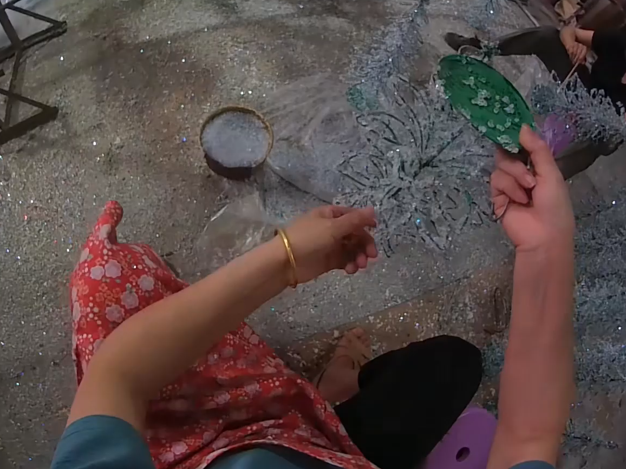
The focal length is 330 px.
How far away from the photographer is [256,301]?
1.065 feet

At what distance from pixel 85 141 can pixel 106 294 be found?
0.70 metres

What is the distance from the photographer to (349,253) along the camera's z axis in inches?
14.97

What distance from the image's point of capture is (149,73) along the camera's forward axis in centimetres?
83.2

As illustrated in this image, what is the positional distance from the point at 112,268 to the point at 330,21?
3.846 ft

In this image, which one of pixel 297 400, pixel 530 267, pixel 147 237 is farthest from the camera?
pixel 147 237

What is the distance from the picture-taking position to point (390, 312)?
2.788 ft

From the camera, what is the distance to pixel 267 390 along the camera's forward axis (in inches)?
14.83

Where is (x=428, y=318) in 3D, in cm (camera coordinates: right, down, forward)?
(32.2, 23.7, 87.3)

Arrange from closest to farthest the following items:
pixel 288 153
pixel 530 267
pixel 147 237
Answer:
pixel 530 267
pixel 147 237
pixel 288 153

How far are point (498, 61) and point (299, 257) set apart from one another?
157.3cm

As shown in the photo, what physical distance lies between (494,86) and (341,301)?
65.6 centimetres

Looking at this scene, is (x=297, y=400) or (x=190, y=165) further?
(x=190, y=165)

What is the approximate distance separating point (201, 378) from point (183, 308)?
6.20 inches

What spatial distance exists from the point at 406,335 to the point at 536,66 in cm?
159.1

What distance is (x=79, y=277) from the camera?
0.982 feet

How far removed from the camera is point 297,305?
80.4cm

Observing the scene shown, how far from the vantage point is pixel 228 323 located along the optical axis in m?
0.31

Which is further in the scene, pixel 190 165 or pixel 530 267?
pixel 190 165

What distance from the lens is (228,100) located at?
0.88 m

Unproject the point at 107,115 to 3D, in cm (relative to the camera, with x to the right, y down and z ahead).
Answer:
(-59.9, -33.8, 78.2)

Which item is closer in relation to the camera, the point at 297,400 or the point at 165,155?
the point at 297,400

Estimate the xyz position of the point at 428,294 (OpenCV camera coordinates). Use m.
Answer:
(0.329, 0.174, 0.896)
